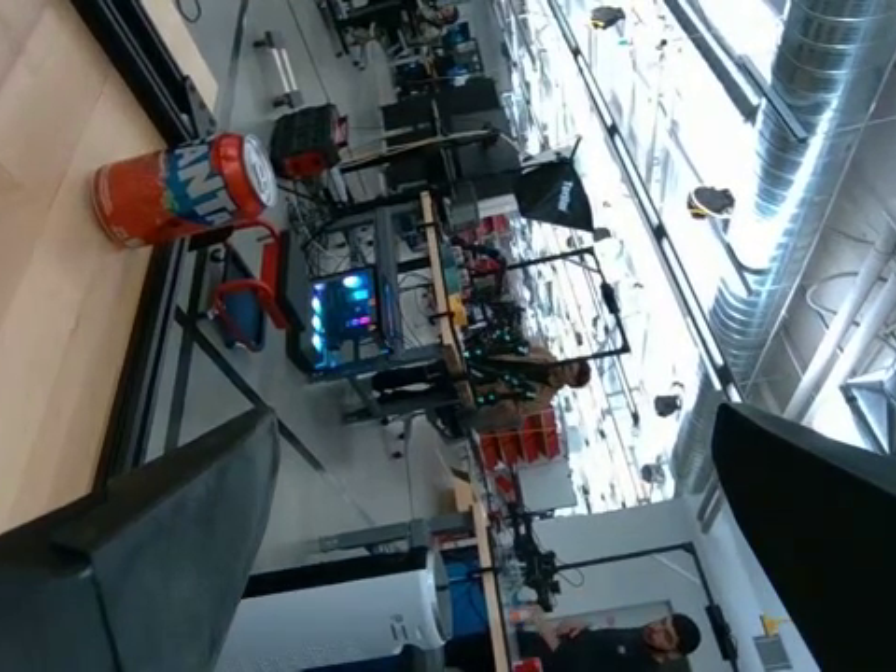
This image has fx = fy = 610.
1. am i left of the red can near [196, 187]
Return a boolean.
false
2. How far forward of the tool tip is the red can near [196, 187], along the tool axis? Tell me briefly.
Roughly 35.0 centimetres.
